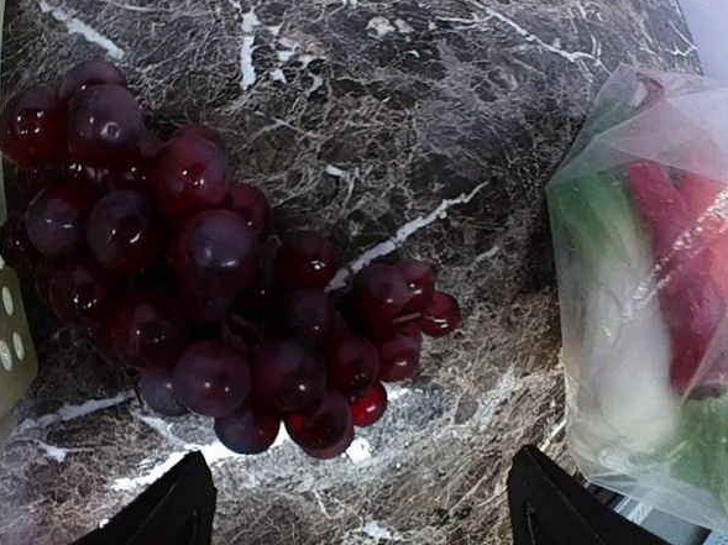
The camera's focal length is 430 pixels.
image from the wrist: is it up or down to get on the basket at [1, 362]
Head up to aim at the basket.

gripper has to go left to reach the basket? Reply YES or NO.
YES

